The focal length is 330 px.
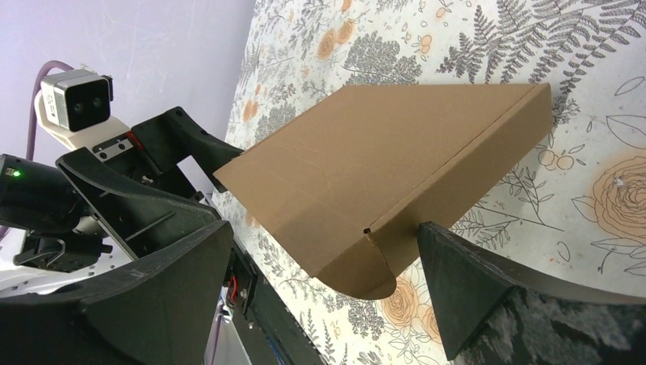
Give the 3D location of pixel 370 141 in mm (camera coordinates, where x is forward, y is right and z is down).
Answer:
(208, 28, -28)

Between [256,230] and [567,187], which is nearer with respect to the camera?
[567,187]

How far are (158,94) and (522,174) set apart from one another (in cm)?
73.5

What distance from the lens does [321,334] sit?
13.78 inches

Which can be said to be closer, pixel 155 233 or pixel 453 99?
pixel 453 99

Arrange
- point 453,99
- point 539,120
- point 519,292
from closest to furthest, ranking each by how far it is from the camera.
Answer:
point 519,292, point 539,120, point 453,99

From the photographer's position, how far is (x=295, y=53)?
0.505 m

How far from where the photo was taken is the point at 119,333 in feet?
0.228

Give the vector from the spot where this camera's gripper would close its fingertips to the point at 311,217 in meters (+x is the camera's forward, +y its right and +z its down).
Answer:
(0.020, -0.007, -0.002)

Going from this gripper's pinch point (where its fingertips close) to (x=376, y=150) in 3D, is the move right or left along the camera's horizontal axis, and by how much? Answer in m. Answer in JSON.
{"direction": "right", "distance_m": 0.031}

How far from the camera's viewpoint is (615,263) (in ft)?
0.526

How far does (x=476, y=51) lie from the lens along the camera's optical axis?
0.796ft

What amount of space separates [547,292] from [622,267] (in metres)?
0.135

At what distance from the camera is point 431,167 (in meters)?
0.159

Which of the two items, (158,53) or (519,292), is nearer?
(519,292)

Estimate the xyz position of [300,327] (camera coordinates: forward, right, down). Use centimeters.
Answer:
(38.7, -3.0, 16.7)

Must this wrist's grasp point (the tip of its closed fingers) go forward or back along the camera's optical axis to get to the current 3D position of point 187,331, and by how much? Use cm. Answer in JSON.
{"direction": "back", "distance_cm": 4.7}

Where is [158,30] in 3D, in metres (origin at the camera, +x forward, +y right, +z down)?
(0.685, -0.353, -0.327)

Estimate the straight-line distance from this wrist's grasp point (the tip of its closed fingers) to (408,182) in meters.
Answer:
0.046

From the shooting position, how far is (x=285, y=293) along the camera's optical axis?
42.7 centimetres

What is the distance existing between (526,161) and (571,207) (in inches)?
1.47

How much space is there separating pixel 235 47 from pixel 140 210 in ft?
2.032

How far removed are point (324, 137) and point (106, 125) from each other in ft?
0.683

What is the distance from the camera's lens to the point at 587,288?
0.072m

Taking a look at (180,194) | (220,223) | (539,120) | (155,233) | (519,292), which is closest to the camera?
(519,292)

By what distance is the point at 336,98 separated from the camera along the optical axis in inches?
12.21

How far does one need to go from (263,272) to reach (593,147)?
423 millimetres
